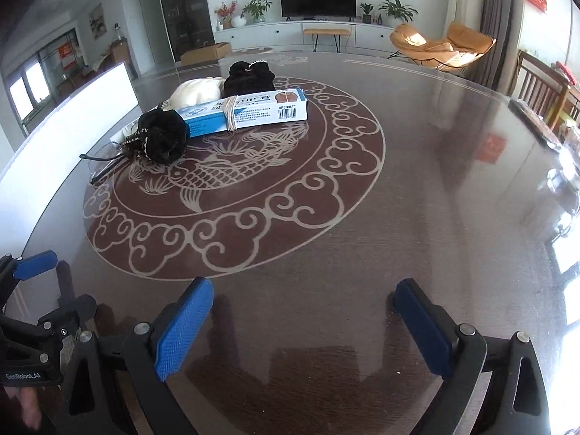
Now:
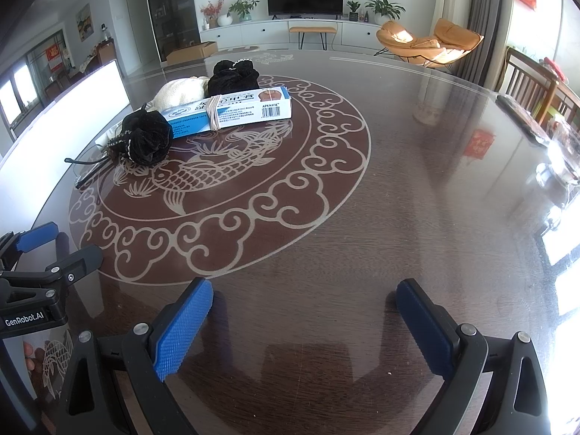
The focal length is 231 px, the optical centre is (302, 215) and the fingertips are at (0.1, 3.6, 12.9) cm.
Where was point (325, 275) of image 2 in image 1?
[338, 275]
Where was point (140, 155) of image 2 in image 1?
[157, 153]
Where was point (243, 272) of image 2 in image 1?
[257, 270]
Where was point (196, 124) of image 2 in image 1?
[213, 124]
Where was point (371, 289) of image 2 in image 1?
[383, 289]
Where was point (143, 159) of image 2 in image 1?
[160, 157]
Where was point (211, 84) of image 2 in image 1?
[227, 85]
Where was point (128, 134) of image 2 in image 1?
[144, 132]
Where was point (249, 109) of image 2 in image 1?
[266, 111]
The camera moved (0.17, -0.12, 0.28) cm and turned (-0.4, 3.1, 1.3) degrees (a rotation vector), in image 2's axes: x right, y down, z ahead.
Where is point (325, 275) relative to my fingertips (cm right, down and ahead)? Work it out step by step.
Match in image 1: (338, 275)
Lens distortion: small
Without the rotation = (338, 275) rotated by (0.4, -3.1, -1.3) degrees = (327, 272)
Shift in y = 272 - 275 = -3 px, too small to triangulate
Estimated depth: about 12.3 cm
Right of the camera = (x - centre x) * depth / focal length = (325 - 302) * 12.3 / 231 = 1.2 cm
Down from the camera = (y - centre y) * depth / focal length = (275 - 215) * 12.3 / 231 = 3.2 cm
From the fingertips = (right, down, depth) - fingertips = (1.2, 3.2, 12.3) - (0.1, 3.6, 12.9) = (1.1, -0.4, -0.6) cm
Between the fingers? yes
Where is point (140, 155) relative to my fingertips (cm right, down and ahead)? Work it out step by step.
Match in image 1: (157, 153)
Lens distortion: too large to triangulate
Estimated depth: about 16.2 cm
Right of the camera: about -14.3 cm
Down from the camera: about -5.3 cm
From the fingertips = (right, down, depth) - fingertips = (-14.3, -5.3, 16.2) - (0.1, 3.6, 12.9) = (-14.4, -8.9, 3.3) cm
Between the fingers? no
